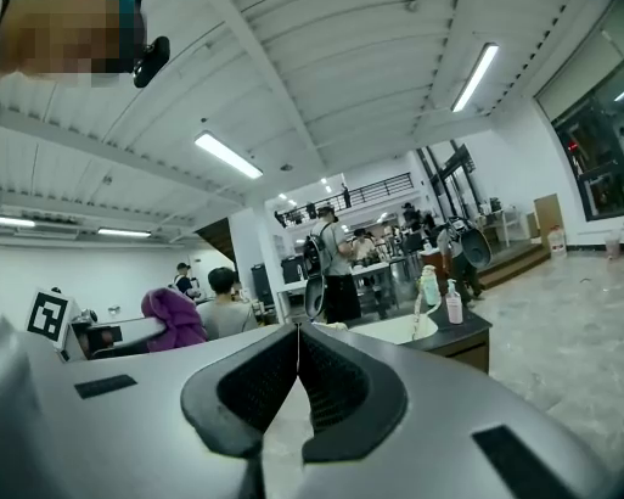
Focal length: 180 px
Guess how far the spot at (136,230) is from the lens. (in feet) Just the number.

9

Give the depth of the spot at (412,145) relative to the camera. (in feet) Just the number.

10

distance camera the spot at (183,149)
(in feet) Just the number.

6

